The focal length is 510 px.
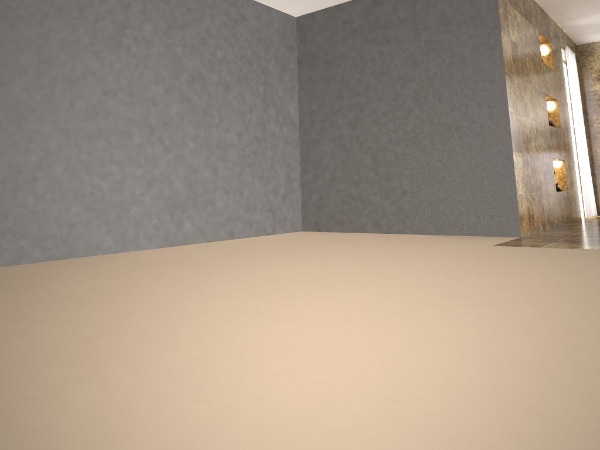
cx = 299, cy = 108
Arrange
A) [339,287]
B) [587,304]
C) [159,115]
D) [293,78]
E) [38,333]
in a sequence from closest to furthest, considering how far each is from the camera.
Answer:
[38,333] < [587,304] < [339,287] < [159,115] < [293,78]

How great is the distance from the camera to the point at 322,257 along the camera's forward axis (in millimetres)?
3266

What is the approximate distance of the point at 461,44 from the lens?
4737 millimetres

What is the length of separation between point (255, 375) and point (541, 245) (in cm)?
307

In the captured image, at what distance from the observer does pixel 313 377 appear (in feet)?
3.71

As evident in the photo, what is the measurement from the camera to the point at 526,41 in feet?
17.1

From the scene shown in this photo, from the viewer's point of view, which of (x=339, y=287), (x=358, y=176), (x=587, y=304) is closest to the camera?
(x=587, y=304)

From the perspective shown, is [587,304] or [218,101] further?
[218,101]

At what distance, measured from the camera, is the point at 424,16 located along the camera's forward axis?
501 cm

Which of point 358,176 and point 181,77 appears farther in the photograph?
point 358,176

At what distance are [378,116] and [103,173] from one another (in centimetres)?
270

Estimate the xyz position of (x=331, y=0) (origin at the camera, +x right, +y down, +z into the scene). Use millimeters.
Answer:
(351, -1190, 5566)

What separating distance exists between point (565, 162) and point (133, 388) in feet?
19.5

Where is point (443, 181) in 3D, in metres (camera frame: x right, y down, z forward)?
(1.33, 0.68, 4.69)

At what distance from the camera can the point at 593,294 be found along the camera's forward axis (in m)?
1.92

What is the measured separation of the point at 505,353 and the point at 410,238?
10.5ft

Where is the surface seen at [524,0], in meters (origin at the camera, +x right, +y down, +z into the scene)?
(2.37, -1.14, 5.34)

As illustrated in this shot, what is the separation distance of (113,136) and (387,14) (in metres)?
2.96

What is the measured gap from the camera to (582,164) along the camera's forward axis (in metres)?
6.44

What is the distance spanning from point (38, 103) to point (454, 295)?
9.87ft

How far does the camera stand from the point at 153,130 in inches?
168

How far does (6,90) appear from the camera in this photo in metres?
3.40

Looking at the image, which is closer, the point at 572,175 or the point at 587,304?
the point at 587,304
